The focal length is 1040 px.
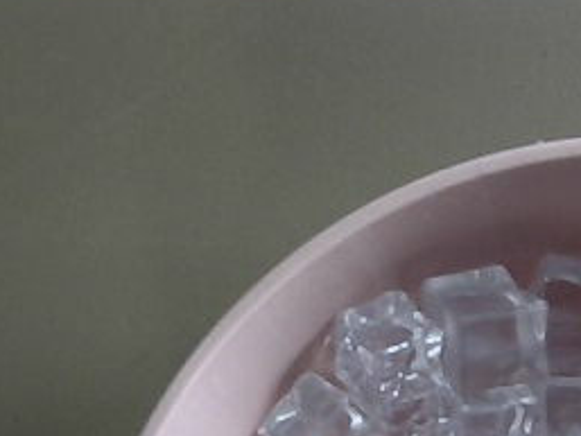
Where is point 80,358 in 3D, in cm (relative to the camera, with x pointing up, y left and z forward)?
(-4.0, 5.9, 30.1)

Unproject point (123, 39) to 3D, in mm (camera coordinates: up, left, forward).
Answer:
(50, 46, 310)

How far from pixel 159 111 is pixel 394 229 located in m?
0.12

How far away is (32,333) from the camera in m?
0.30

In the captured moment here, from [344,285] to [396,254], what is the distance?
1.3 centimetres

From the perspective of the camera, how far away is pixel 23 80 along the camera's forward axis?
31.3 centimetres

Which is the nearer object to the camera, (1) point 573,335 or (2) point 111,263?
(1) point 573,335

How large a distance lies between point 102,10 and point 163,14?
0.02 m

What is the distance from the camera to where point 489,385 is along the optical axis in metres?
0.23

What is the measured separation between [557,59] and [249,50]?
8.6cm

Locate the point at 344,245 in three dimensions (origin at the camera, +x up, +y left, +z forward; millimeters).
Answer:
(-5, -10, 194)

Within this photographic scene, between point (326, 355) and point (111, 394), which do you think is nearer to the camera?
point (326, 355)

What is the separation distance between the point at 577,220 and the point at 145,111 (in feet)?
0.45

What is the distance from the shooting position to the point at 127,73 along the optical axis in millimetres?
309

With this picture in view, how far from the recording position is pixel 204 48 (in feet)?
1.00

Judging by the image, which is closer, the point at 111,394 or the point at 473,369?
the point at 473,369

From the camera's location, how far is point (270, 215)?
0.30 metres

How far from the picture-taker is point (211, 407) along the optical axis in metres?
0.21

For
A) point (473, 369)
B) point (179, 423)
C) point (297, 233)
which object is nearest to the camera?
point (179, 423)

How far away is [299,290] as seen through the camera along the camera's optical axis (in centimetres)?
20.1

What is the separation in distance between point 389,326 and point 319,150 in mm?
79

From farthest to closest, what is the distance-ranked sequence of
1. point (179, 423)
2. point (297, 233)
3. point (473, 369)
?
point (297, 233), point (473, 369), point (179, 423)

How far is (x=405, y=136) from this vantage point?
293mm
